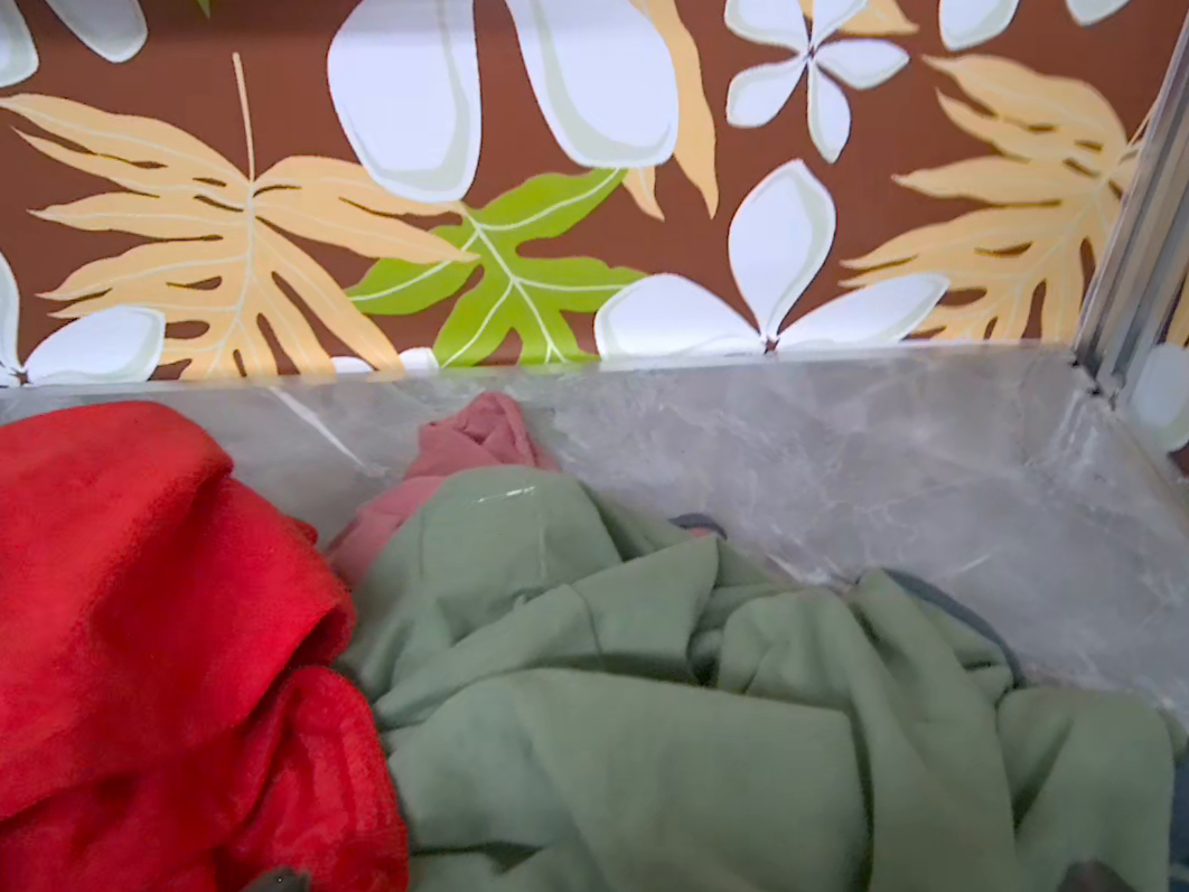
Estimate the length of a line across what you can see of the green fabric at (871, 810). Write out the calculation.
Physical size ≈ 18.9 cm
Edges: (404, 810), (1168, 810)
Size in pixels = 1168 - 404 = 764 px
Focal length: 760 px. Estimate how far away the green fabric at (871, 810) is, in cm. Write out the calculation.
Distance = focal length × physical size / size in pixels = 760 × 18.9 / 764 = 18.8 cm
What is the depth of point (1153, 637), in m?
0.320
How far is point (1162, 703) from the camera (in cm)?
29.9
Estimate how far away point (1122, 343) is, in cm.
48.3
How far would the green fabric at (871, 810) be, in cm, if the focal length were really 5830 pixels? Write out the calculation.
Distance = focal length × physical size / size in pixels = 5830 × 18.9 / 764 = 144.2 cm
